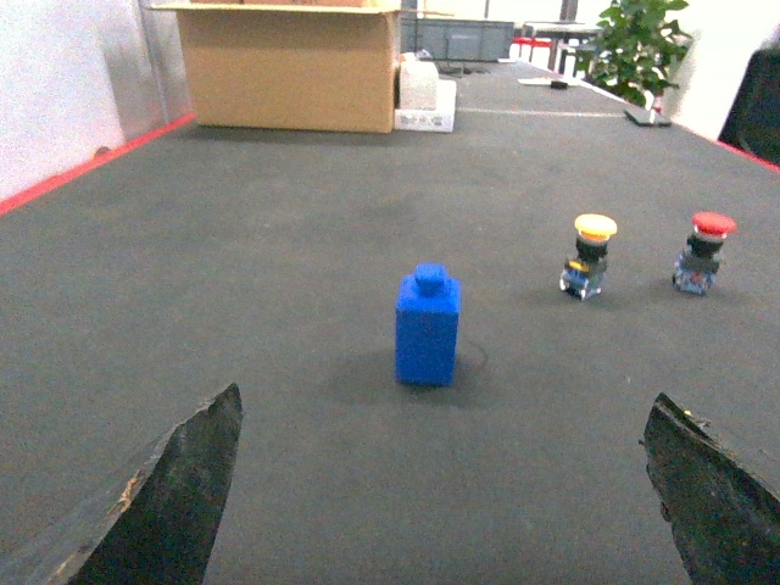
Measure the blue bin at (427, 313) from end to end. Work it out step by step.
True span ≈ 9.8 cm
Endpoints: (423, 385), (431, 263)
Apparent span = sqrt((431 - 423)^2 + (385 - 263)^2) = 122 px
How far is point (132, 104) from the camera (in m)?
1.033
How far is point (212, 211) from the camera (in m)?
0.704
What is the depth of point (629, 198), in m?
0.807
